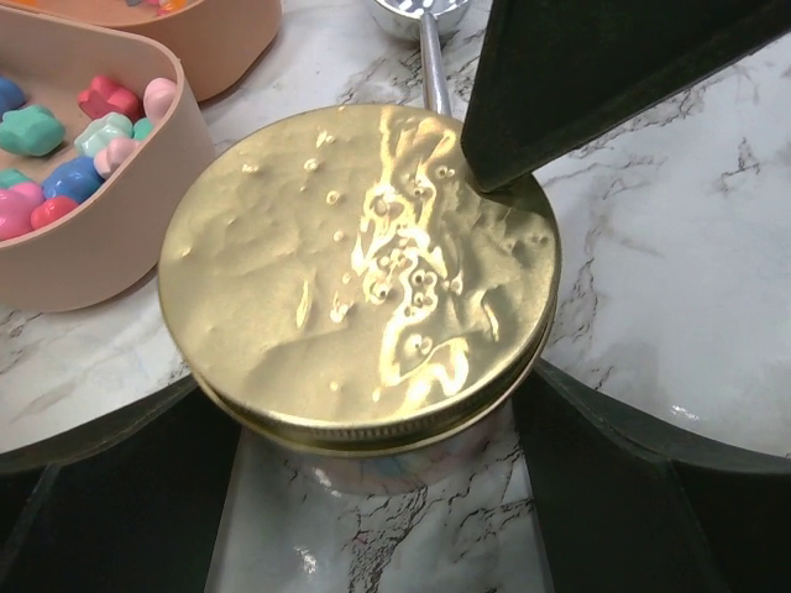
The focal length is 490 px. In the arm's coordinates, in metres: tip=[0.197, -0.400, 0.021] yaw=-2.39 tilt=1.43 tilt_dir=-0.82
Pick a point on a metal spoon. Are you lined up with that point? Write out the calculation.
Metal spoon: at (427, 21)
Spot straight below the gripper: (378, 363)
Error right in the picture ≈ 0.019 m
Error up in the picture ≈ 0.145 m
Picture right, in the arm's axes = (cos(yaw), sin(yaw)) = (cos(-2.39), sin(-2.39)) = (-0.731, -0.683)
Picture up, in the arm's axes = (-sin(yaw), cos(yaw)) = (0.683, -0.731)
Move = error right × picture right + error up × picture up = 0.019 × (-0.731, -0.683) + 0.145 × (0.683, -0.731) = (0.085, -0.119) m
Goal = tip + move = (0.197, -0.400) + (0.085, -0.119) = (0.282, -0.519) m
Distance to move = √(0.085² + (-0.119)²) = 0.146 m
Lined up (within 0.02 m)? 0.146 ≥ 0.02, so no
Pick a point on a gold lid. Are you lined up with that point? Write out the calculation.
Gold lid: at (352, 299)
Spot straight below the gripper: (378, 363)
Error right in the picture ≈ -0.001 m
Error up in the picture ≈ -0.014 m, after correcting for the viewing angle (in raw pixels, the point is above the landing spot)
Picture right, in the arm's axes = (cos(yaw), sin(yaw)) = (cos(-2.39), sin(-2.39)) = (-0.731, -0.683)
Picture up, in the arm's axes = (-sin(yaw), cos(yaw)) = (0.683, -0.731)
Move = error right × picture right + error up × picture up = -0.001 × (-0.731, -0.683) + (-0.014) × (0.683, -0.731) = (-0.009, 0.011) m
Goal = tip + move = (0.197, -0.400) + (-0.009, 0.011) = (0.188, -0.389) m
Distance to move = √((-0.009)² + 0.011²) = 0.014 m
Lined up (within 0.02 m)? 0.014 < 0.02, so yes
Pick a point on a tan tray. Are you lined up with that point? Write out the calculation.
Tan tray: at (72, 264)
Spot straight below the gripper: (378, 363)
Error right in the picture ≈ -0.091 m
Error up in the picture ≈ 0.024 m
Picture right, in the arm's axes = (cos(yaw), sin(yaw)) = (cos(-2.39), sin(-2.39)) = (-0.731, -0.683)
Picture up, in the arm's axes = (-sin(yaw), cos(yaw)) = (0.683, -0.731)
Move = error right × picture right + error up × picture up = -0.091 × (-0.731, -0.683) + 0.024 × (0.683, -0.731) = (0.083, 0.045) m
Goal = tip + move = (0.197, -0.400) + (0.083, 0.045) = (0.280, -0.355) m
Distance to move = √(0.083² + 0.045²) = 0.094 m
Lined up (within 0.02 m)? 0.094 ≥ 0.02, so no
